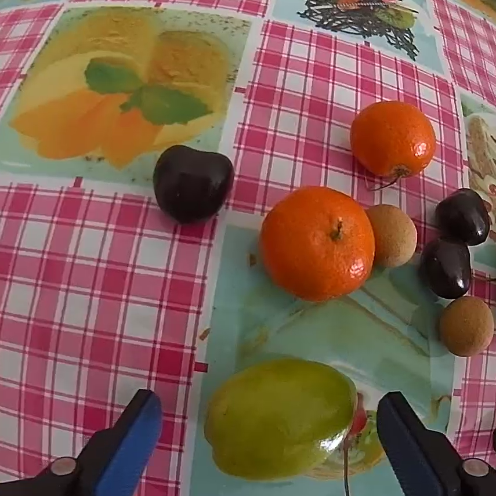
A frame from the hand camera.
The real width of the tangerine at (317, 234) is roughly 3.8 cm.
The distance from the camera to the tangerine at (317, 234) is 10.7 cm.
